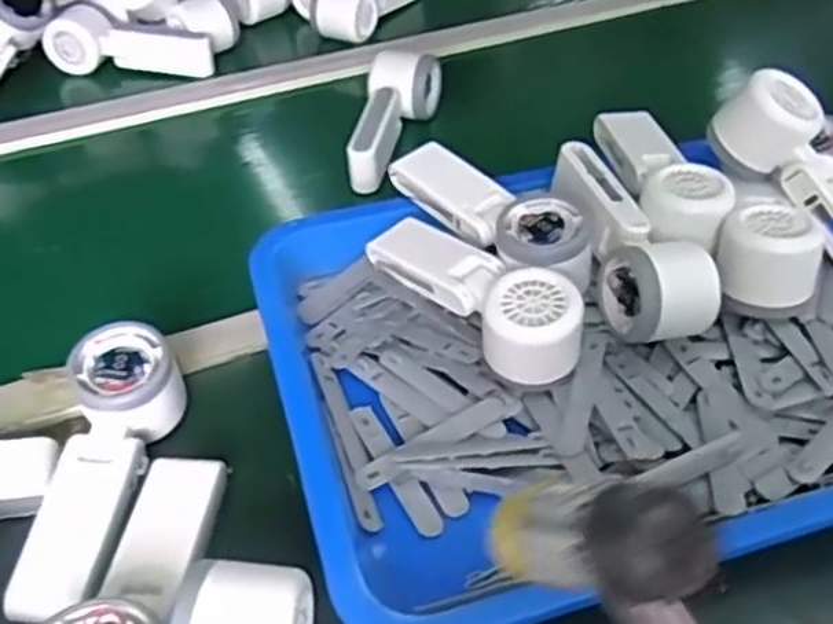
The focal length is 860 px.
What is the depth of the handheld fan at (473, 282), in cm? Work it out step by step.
Edges: (403, 218), (574, 369)
Physical size: about 14.2 cm
Size in the image = sqrt((574 - 403)^2 + (369 - 218)^2) = 228 px
Depth = focal length * physical size / size in the image = 860 * 14.2 / 228 = 53.6 cm
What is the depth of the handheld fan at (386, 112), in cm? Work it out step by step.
Edges: (412, 52), (370, 194)
Physical size: about 12.9 cm
Size in the image = sqrt((412 - 370)^2 + (194 - 52)^2) = 148 px
Depth = focal length * physical size / size in the image = 860 * 12.9 / 148 = 75.0 cm
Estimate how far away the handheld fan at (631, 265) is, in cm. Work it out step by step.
Edges: (581, 142), (664, 340)
Physical size: about 13.8 cm
Size in the image = sqrt((664 - 581)^2 + (340 - 142)^2) = 215 px
Depth = focal length * physical size / size in the image = 860 * 13.8 / 215 = 55.2 cm
